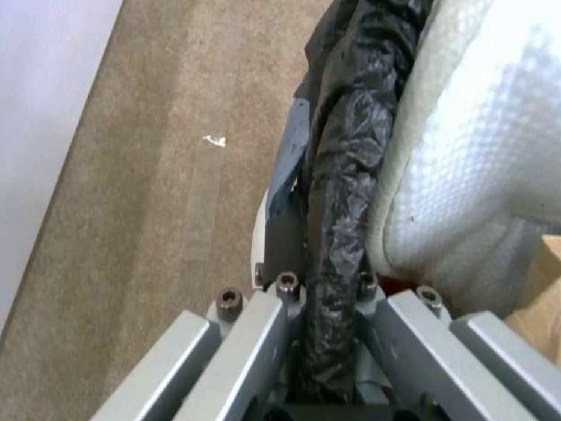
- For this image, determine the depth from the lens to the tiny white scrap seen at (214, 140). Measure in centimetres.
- Depth: 54.7 centimetres.
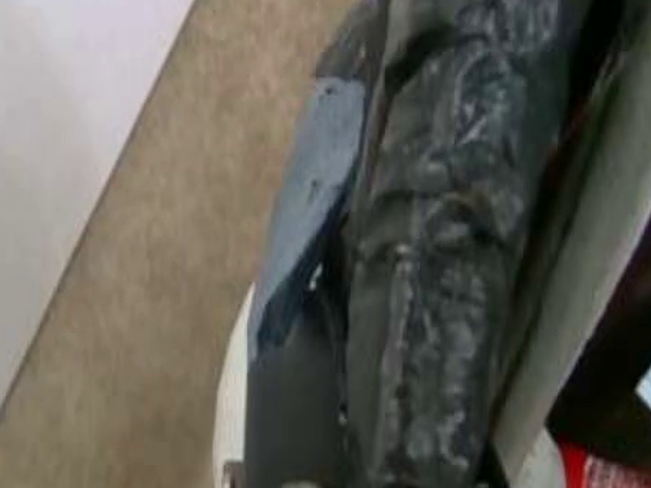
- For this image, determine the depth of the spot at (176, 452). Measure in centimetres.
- Depth: 47.6 centimetres.
